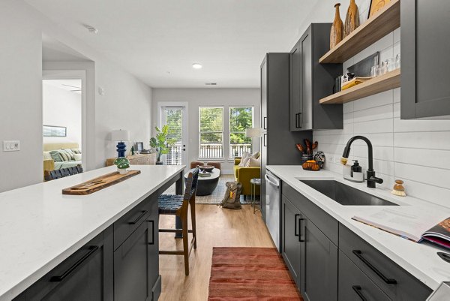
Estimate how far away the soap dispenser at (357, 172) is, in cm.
172.7
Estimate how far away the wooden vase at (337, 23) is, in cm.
189.2
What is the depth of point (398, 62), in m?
1.299
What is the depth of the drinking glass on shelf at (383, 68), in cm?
143.8
